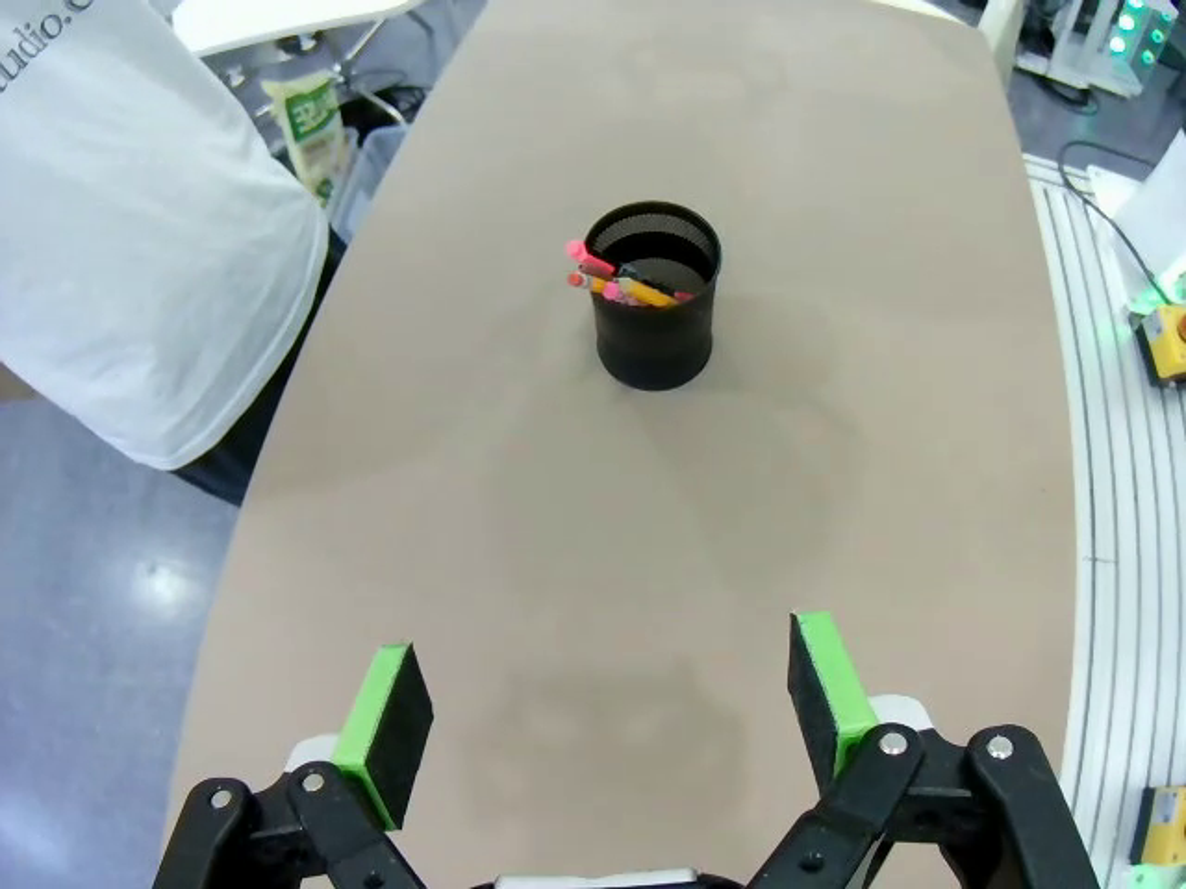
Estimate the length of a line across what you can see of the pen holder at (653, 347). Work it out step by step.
True size ≈ 12.5 cm
Edges: (653, 202), (653, 389)
Apparent size = 389 - 202 = 187 px
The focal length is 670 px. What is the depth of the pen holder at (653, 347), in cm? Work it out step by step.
Depth = focal length · true size / apparent size = 670 · 12.5 / 187 = 44.8 cm
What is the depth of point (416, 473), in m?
0.457
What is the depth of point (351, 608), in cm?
42.5
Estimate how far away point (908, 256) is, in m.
0.483
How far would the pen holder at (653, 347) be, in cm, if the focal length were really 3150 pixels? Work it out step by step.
Depth = focal length · true size / apparent size = 3150 · 12.5 / 187 = 210.6 cm
